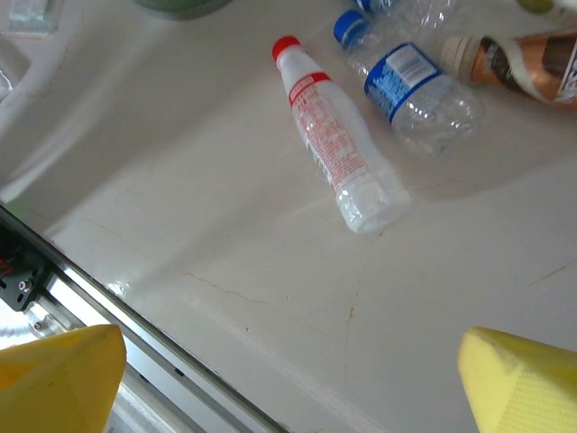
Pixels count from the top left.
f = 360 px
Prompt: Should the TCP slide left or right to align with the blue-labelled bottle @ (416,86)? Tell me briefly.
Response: The answer is right.

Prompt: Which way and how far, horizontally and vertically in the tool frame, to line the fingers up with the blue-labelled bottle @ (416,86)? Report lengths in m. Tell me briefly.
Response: Go 0.095 m to the right and 0.040 m up.

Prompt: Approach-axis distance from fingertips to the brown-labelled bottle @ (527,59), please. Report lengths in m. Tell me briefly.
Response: The brown-labelled bottle @ (527,59): 0.219 m.

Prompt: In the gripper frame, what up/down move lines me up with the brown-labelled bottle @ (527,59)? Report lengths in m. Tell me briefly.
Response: Move 0.060 m up.

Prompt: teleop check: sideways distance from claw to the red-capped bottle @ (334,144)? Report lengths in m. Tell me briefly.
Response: Roughly 0.035 m to the right.

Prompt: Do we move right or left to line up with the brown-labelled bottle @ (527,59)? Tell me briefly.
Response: Hmm, right.

